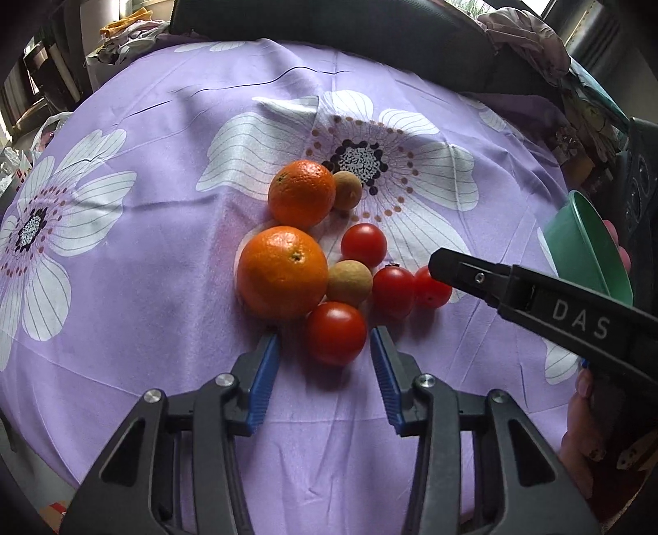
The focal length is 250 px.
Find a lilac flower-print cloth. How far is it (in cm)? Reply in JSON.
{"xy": [124, 233], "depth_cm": 12.7}
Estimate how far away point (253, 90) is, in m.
0.218
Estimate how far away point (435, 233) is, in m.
0.180
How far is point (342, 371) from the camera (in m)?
0.125
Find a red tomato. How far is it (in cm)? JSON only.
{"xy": [337, 331], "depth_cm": 11.3}
